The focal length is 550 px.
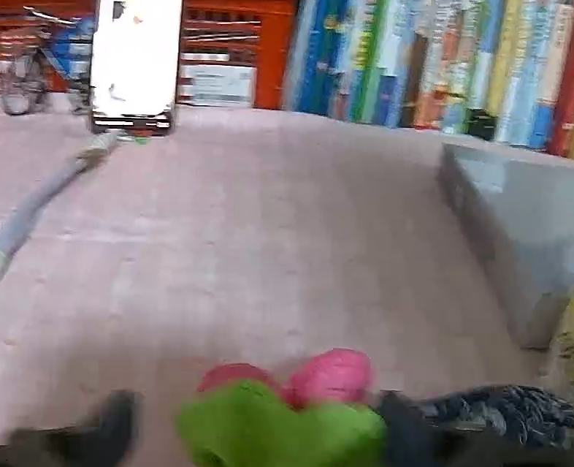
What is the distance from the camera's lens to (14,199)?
33.3cm

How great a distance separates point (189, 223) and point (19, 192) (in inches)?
4.92

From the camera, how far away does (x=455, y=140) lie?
0.598 m

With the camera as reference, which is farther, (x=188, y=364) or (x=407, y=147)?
(x=407, y=147)

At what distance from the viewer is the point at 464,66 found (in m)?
0.596

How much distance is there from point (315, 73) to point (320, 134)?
8.1cm

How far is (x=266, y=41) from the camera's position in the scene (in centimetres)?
51.3

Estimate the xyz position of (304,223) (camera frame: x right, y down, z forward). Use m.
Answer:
(0.012, -0.007, 0.355)

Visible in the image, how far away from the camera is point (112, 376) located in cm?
21.4

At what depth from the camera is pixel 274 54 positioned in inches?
20.51

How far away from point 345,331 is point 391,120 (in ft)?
1.322

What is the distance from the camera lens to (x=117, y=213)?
334 millimetres

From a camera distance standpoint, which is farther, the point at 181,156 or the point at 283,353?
the point at 181,156

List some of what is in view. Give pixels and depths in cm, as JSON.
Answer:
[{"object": "phone", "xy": [137, 45], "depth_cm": 45.1}, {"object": "red crate", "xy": [234, 42], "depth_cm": 51.2}, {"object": "strap", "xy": [15, 239], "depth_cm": 28.5}]

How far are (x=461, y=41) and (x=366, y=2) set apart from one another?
12.9 centimetres

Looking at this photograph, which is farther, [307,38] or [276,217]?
[307,38]

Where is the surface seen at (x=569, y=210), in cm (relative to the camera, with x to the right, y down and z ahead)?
(19.5, -1.8, 34.0)

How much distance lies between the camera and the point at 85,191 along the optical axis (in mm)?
355
